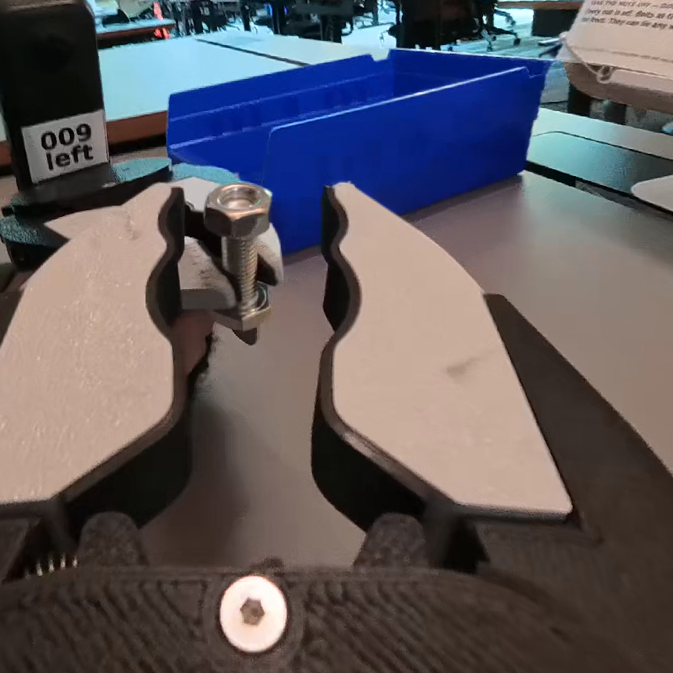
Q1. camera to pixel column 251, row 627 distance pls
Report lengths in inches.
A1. About 2.3 in.

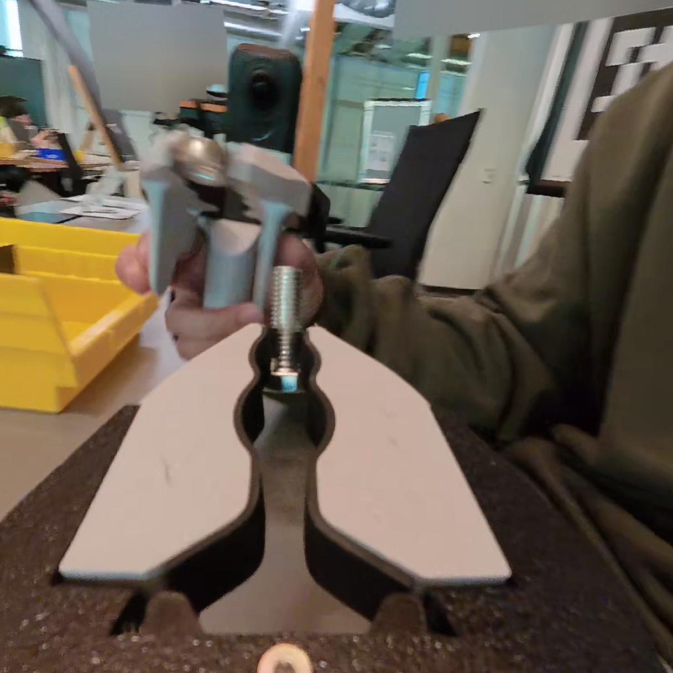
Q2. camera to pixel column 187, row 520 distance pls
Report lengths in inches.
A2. About 2.6 in.

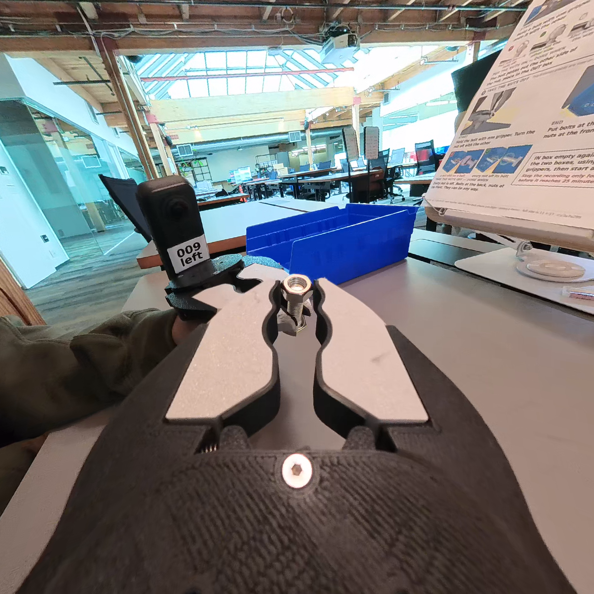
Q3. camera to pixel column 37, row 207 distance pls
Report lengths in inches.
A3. About 158.1 in.

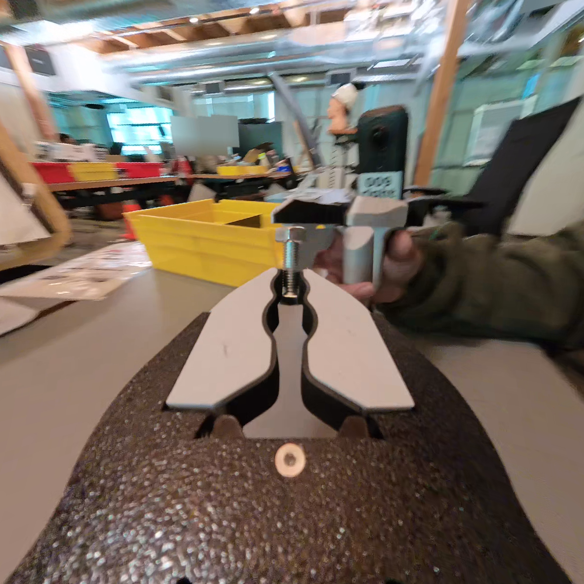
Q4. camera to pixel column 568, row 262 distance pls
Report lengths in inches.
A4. About 10.4 in.

